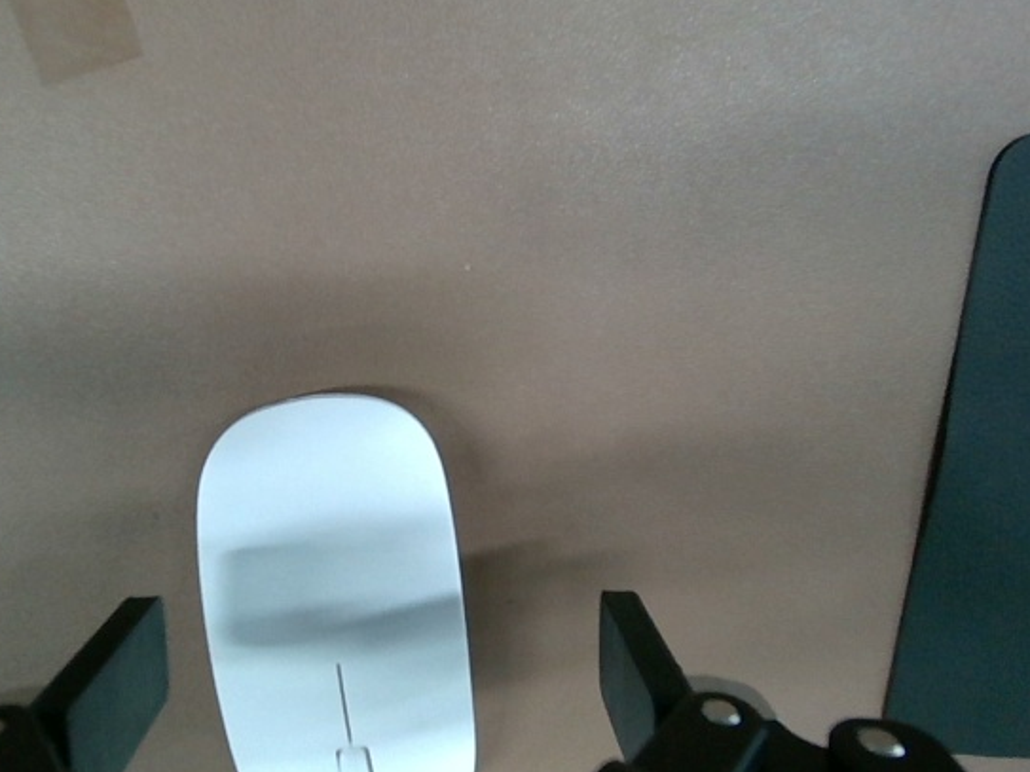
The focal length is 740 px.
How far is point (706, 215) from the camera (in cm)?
17.2
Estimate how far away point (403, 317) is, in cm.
17.3
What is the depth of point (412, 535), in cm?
16.4
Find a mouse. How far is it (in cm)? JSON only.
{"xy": [327, 530], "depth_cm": 16.3}
